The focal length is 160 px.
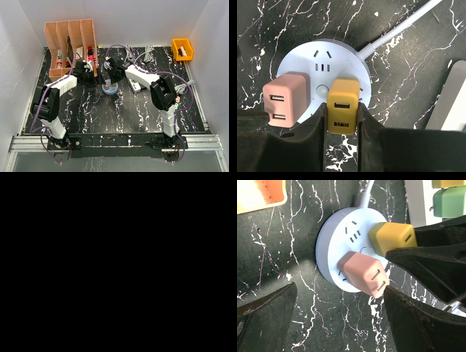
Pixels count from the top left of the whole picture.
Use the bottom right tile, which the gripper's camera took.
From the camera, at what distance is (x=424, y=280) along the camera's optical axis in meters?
0.170

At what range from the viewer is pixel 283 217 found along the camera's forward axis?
0.154 metres

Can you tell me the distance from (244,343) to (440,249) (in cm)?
14.9

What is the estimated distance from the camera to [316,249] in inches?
7.25

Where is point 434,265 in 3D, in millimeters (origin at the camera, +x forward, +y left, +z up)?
(149, -77, 1)

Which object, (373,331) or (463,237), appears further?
(373,331)

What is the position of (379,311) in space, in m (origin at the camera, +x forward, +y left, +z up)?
(0.312, -0.055, -0.090)

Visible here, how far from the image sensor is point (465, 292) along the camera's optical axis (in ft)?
0.438

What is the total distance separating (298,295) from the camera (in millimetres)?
188

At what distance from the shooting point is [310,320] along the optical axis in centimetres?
21.1

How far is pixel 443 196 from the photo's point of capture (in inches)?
9.85

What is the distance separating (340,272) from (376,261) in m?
0.049

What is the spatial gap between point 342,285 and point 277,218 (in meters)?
0.102

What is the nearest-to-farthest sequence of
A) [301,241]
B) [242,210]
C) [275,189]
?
[242,210] → [275,189] → [301,241]

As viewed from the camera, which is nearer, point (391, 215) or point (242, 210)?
point (242, 210)

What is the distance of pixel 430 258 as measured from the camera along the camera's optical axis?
0.147 metres

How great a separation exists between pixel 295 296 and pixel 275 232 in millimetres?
69

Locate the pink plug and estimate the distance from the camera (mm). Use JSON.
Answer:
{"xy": [364, 273], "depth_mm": 145}

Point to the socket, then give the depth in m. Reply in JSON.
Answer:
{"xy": [335, 241], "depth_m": 0.166}

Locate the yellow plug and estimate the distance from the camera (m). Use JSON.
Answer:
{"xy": [391, 237], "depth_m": 0.167}
